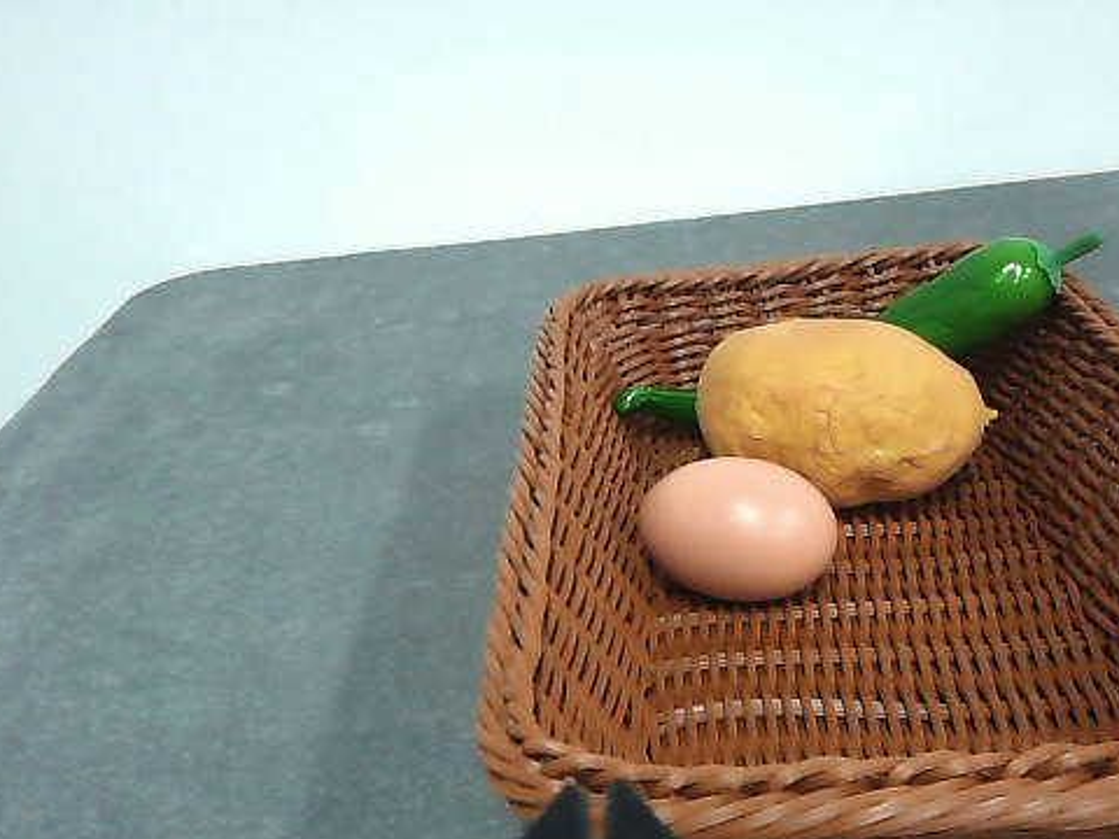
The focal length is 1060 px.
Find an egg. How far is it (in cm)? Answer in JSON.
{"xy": [737, 525], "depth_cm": 30.5}
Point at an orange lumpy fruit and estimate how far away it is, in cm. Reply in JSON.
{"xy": [845, 404], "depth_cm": 32.8}
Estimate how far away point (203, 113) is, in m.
0.65
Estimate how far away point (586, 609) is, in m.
0.28
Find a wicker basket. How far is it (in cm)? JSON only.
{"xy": [882, 781], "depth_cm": 19.4}
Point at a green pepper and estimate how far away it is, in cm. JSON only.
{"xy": [975, 287], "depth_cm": 37.3}
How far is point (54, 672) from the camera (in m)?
0.35
